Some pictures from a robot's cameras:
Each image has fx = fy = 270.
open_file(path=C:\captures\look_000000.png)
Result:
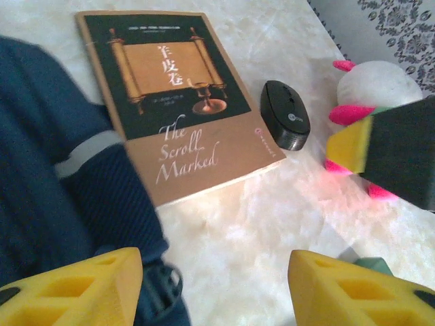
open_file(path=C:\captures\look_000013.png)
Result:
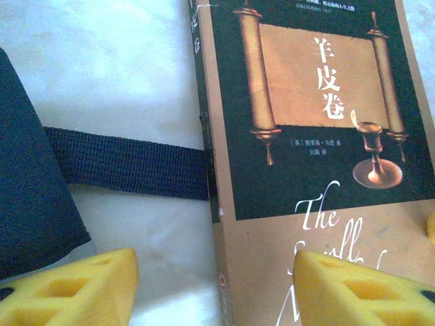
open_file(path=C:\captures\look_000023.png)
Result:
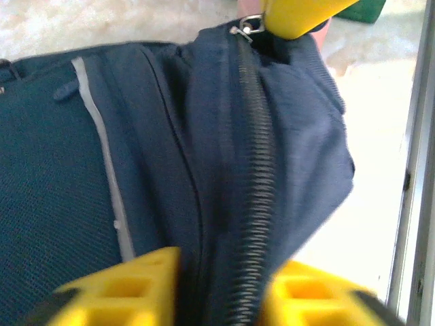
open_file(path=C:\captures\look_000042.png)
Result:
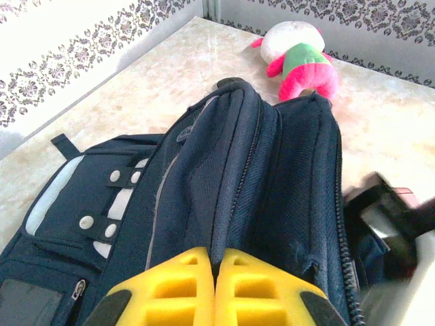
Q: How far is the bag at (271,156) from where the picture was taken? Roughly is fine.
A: approx. 4 inches
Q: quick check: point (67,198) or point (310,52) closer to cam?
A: point (67,198)
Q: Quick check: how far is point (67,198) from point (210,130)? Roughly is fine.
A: approx. 11 inches
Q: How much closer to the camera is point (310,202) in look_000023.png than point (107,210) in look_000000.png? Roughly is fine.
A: 3 inches
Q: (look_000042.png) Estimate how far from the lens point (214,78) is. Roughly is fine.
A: approx. 22 inches
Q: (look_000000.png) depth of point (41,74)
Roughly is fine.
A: approx. 6 inches
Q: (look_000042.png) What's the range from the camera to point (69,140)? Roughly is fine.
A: approx. 19 inches
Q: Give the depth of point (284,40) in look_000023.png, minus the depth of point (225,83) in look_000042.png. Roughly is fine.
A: -16 inches
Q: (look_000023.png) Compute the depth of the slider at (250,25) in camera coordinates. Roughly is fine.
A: approx. 5 inches
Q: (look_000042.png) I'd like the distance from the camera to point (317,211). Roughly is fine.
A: approx. 3 inches
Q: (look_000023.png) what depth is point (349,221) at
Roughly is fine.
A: approx. 8 inches
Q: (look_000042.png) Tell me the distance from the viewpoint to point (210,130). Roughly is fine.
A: approx. 5 inches
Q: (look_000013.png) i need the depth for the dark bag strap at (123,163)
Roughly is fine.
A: approx. 5 inches
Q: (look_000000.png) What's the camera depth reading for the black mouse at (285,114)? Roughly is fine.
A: approx. 12 inches
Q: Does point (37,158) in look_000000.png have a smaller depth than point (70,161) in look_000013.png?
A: no
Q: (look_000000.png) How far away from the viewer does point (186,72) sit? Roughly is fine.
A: approx. 11 inches
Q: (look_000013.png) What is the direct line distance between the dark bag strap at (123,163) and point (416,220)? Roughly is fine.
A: approx. 6 inches
